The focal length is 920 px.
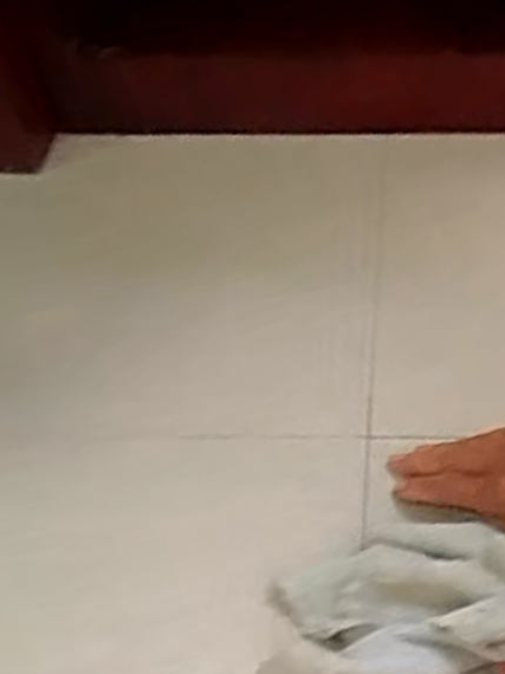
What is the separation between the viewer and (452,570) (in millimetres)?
506

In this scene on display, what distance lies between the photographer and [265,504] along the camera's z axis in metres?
0.601

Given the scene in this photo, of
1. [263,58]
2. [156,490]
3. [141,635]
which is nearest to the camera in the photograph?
[141,635]

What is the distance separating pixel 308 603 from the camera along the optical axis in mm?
538

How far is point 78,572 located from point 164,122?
1.674 ft

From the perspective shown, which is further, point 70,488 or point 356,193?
point 356,193

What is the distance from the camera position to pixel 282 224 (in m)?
0.902

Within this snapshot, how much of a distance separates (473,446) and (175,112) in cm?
50.7

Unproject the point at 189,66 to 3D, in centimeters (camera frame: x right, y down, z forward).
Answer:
(-5.3, -24.5, 88.1)

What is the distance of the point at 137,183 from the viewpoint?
0.880 meters

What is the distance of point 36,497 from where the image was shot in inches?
24.44

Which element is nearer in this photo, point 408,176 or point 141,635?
point 141,635

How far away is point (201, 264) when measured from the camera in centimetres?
88.6

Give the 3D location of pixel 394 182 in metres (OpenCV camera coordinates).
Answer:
(0.139, -0.148, 0.893)

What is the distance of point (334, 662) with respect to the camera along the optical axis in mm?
479

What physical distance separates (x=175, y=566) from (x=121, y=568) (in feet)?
0.111

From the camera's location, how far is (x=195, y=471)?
62.7cm

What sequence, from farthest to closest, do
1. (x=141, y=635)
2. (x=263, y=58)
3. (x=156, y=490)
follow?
1. (x=263, y=58)
2. (x=156, y=490)
3. (x=141, y=635)

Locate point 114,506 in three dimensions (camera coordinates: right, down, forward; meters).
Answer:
(-0.089, 0.112, 0.611)

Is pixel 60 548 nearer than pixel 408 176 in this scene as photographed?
Yes

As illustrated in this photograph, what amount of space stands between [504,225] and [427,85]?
0.523ft

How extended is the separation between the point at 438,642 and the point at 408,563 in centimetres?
5.2

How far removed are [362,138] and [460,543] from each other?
478 millimetres
